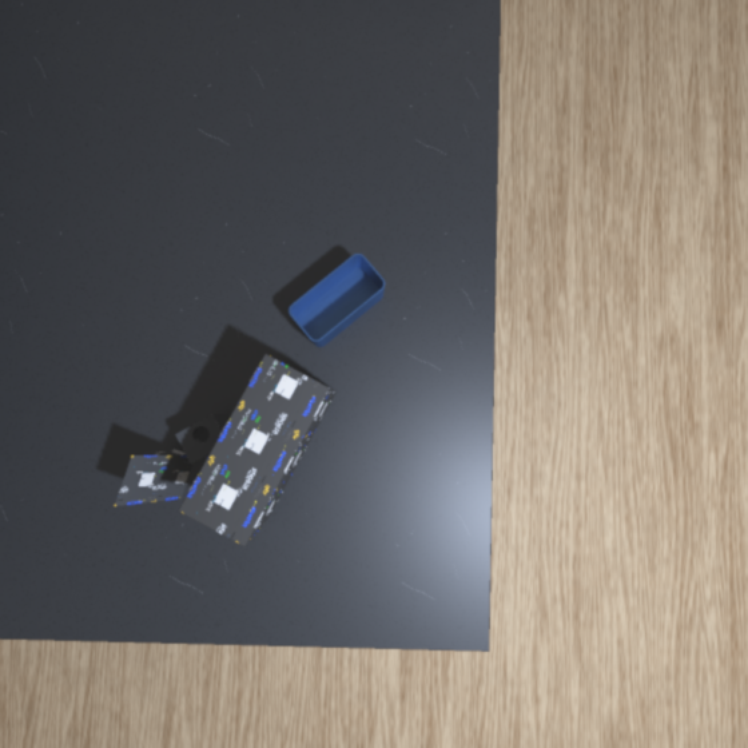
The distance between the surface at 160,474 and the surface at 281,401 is 9.4in.
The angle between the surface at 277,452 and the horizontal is 0°.
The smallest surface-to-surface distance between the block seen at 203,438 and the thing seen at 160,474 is 0.4in.
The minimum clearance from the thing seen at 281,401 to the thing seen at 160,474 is 1.8in.
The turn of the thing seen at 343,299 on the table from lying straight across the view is 40°.
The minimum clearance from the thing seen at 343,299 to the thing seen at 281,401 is 2.0in.
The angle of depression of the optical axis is 86°.
